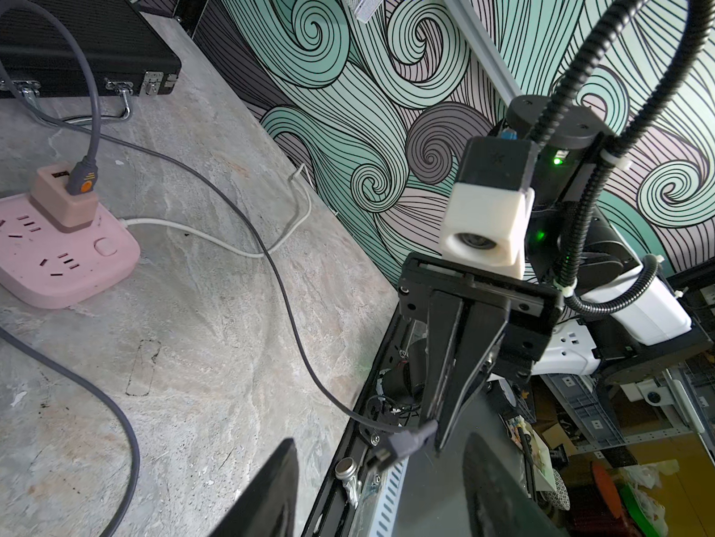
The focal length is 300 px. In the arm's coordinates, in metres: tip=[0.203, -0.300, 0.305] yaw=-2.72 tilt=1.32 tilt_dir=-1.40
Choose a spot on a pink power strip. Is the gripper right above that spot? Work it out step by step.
Pink power strip: at (51, 269)
Going straight down, the gripper lands at: (139, 527)
Offset right in the picture ~ -0.154 m
Offset up in the picture ~ 0.159 m
Picture right, in the arm's axes = (cos(yaw), sin(yaw)) = (cos(-2.72), sin(-2.72)) = (-0.912, -0.409)
Picture up, in the arm's axes = (-sin(yaw), cos(yaw)) = (0.409, -0.912)
Move = offset right * picture right + offset up * picture up = -0.154 * (-0.912, -0.409) + 0.159 * (0.409, -0.912) = (0.205, -0.082) m
Target = tip + move = (0.203, -0.300) + (0.205, -0.082) = (0.408, -0.382) m
Length of the move = sqrt(0.205**2 + (-0.082)**2) = 0.221 m
Lined up (within 0.02 m)? 0.221 >= 0.02, so no
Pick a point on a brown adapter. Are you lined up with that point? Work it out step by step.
Brown adapter: at (61, 200)
Going straight down, the gripper lands at: (139, 527)
Offset right in the picture ~ -0.172 m
Offset up in the picture ~ 0.196 m
Picture right, in the arm's axes = (cos(yaw), sin(yaw)) = (cos(-2.72), sin(-2.72)) = (-0.912, -0.409)
Picture up, in the arm's axes = (-sin(yaw), cos(yaw)) = (0.409, -0.912)
Move = offset right * picture right + offset up * picture up = -0.172 * (-0.912, -0.409) + 0.196 * (0.409, -0.912) = (0.237, -0.108) m
Target = tip + move = (0.203, -0.300) + (0.237, -0.108) = (0.440, -0.408) m
Length of the move = sqrt(0.237**2 + (-0.108)**2) = 0.260 m
Lined up (within 0.02 m)? 0.260 >= 0.02, so no
